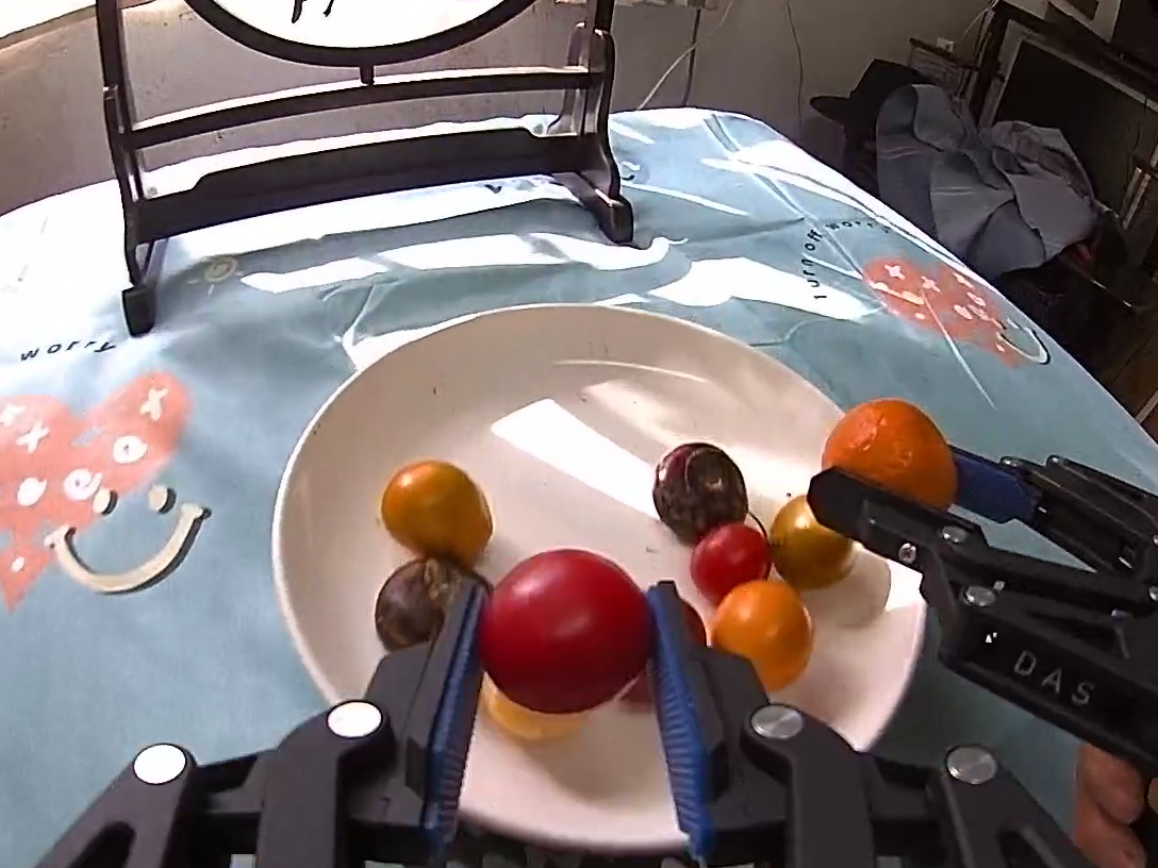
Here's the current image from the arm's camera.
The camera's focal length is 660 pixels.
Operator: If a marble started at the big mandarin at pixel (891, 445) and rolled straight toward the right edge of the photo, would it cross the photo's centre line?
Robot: No
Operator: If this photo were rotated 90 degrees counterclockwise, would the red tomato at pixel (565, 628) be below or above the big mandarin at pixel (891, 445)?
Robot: Below
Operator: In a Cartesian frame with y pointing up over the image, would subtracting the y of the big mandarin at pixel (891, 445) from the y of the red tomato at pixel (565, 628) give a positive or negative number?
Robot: Negative
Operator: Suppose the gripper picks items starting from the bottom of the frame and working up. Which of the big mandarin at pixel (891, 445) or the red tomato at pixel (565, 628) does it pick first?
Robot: The red tomato
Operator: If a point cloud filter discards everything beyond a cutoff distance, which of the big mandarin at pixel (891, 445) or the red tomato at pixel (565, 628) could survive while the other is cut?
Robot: The red tomato
